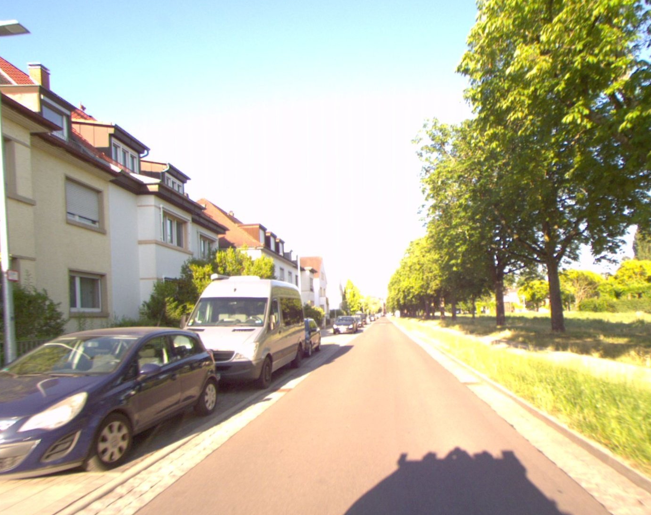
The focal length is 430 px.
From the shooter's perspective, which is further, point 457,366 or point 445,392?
point 457,366

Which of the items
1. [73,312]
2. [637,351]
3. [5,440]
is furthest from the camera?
[73,312]

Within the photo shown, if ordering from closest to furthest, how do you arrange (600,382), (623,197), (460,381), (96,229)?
(600,382)
(460,381)
(623,197)
(96,229)

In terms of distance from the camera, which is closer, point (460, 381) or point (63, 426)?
point (63, 426)

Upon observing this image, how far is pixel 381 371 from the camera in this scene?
11075 millimetres

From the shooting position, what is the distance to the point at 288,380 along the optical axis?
11.6m

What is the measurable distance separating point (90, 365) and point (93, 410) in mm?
884

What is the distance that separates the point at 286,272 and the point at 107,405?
41.3 m

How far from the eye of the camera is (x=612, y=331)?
16.9 m

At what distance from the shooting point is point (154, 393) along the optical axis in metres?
5.59

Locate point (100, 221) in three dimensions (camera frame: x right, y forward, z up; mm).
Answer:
(-7968, 17262, 1122)

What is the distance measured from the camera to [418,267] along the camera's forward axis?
153 feet

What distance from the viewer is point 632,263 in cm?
6884

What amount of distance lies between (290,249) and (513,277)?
2699cm

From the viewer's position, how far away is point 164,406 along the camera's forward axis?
5772 millimetres

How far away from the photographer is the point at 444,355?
14534mm

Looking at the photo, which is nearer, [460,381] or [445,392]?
[445,392]

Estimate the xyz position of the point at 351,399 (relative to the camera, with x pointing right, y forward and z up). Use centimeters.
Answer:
(55, 830, -284)

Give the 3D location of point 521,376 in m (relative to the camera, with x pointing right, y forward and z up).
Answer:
(3.95, 7.95, -2.38)

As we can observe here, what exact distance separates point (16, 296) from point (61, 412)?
7.51m

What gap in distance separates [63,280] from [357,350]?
35.8 ft

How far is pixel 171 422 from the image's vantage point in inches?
236

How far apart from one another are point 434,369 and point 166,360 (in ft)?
23.1
